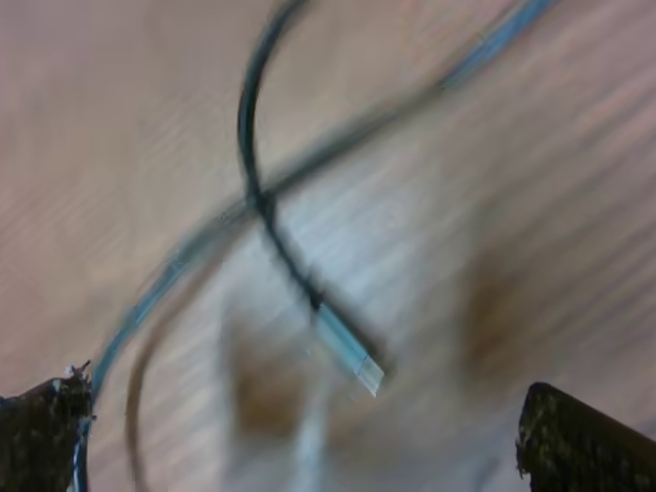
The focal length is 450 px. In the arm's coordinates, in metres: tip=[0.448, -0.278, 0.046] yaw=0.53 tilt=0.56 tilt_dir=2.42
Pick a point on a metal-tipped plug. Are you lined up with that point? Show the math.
Metal-tipped plug: at (351, 346)
Where the gripper would land: (336, 367)
Offset right in the picture ≈ 0.005 m
Offset up in the picture ≈ 0.006 m
Picture right, in the arm's axes = (cos(yaw), sin(yaw)) = (cos(0.53), sin(0.53)) = (0.863, 0.506)
Picture up, in the arm's axes = (-sin(yaw), cos(yaw)) = (-0.506, 0.863)
Move = offset right × picture right + offset up × picture up = 0.005 × (0.863, 0.506) + 0.006 × (-0.506, 0.863) = (0.001, 0.008) m
New position = tip + move = (0.448, -0.278) + (0.001, 0.008) = (0.449, -0.270) m
Distance to move = √(0.001² + 0.008²) = 0.008 m
Lined up (within 0.02 m)? 0.008 < 0.02, so yes
